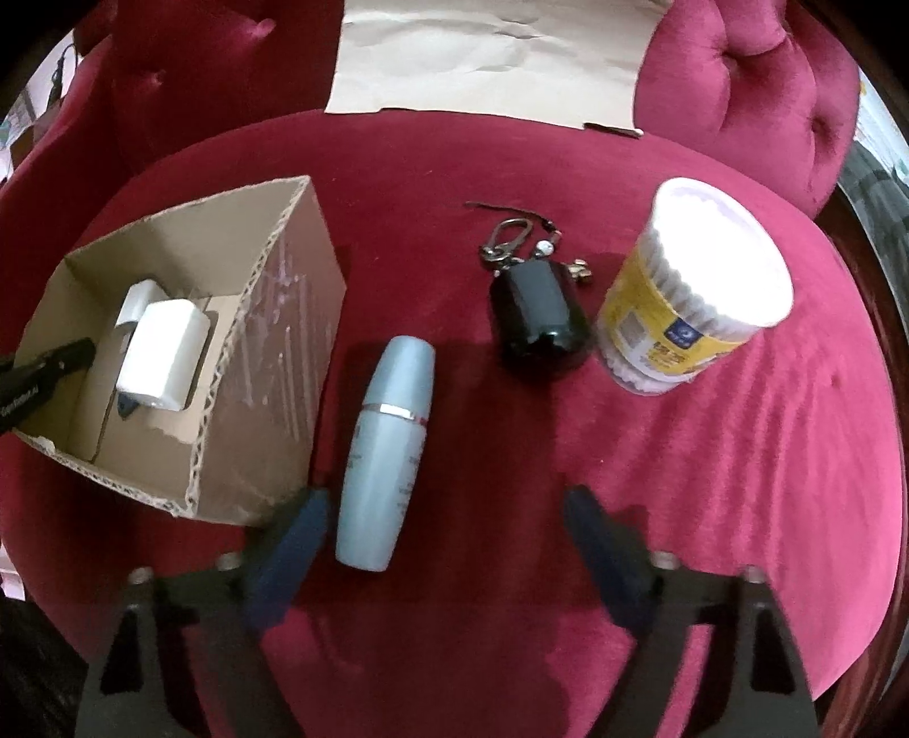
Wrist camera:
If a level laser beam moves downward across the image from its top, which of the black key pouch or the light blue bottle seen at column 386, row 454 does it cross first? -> The black key pouch.
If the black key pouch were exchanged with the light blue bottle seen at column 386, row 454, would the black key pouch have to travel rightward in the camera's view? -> No.
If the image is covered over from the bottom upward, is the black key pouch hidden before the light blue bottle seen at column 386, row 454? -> No.
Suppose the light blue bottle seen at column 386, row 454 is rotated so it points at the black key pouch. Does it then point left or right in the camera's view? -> Right.
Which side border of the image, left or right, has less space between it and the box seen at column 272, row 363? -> Left.
